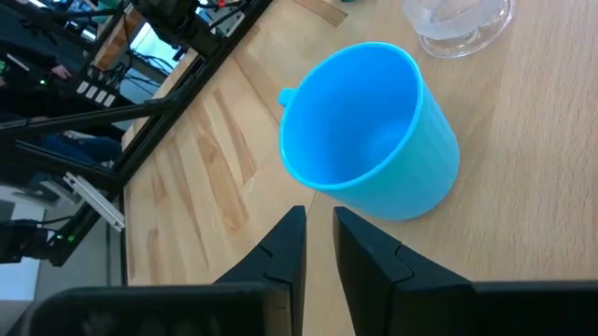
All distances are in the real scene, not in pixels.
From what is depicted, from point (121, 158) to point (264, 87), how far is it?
1.326 ft

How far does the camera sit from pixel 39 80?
4.777 ft

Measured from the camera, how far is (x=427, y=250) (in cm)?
19.2

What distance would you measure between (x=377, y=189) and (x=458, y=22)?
0.17 m

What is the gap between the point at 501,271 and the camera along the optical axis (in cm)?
16.4

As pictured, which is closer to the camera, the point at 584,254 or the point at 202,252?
the point at 584,254

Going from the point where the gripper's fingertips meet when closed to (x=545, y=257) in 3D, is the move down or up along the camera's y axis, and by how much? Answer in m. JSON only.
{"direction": "down", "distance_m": 0.027}

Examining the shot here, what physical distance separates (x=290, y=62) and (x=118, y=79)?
1.50m

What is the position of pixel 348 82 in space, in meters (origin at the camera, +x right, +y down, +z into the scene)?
(0.033, -0.055, 0.193)

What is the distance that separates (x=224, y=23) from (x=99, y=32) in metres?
1.44

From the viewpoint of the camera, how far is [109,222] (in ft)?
1.96

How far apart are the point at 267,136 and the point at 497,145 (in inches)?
10.86

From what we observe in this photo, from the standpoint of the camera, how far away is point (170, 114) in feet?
1.99

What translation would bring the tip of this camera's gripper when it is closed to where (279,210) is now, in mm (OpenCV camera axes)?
(-30, 29, 238)

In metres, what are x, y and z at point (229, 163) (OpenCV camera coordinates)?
(-0.098, -0.007, 0.445)

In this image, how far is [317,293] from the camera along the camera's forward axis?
231mm

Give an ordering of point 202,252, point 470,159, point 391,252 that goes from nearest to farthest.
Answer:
point 391,252 < point 470,159 < point 202,252

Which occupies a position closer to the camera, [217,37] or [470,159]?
[470,159]

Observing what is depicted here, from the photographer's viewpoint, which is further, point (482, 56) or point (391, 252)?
point (482, 56)

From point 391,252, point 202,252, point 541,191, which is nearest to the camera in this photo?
point 391,252

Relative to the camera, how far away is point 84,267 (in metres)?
2.66

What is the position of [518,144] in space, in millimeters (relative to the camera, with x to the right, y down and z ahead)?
(134, -15, 183)

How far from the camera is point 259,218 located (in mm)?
364

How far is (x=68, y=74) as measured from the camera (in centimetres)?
153.4

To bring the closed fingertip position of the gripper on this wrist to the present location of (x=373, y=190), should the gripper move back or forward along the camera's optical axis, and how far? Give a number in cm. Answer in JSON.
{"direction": "forward", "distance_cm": 4.0}

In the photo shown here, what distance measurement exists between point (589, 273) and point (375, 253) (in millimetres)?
142

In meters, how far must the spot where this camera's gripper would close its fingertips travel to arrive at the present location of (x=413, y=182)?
0.07
